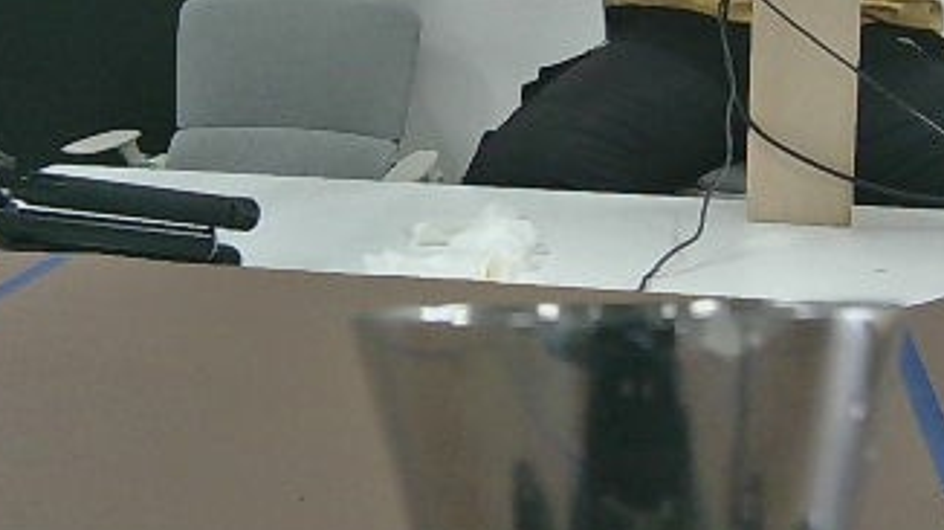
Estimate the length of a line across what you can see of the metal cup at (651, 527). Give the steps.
Physical size ≈ 6.5 cm
Opposite edges: (412, 527), (849, 527)
Size in pixels = 849 − 412 = 437 px
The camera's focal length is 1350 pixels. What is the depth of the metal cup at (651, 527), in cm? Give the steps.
Depth = focal length × physical size / size in pixels = 1350 × 6.5 / 437 = 20.1 cm
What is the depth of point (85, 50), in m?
2.501
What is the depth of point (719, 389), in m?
0.182
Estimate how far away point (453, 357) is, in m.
0.192
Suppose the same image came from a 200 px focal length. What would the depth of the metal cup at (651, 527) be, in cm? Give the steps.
Depth = focal length × physical size / size in pixels = 200 × 6.5 / 437 = 3.0 cm
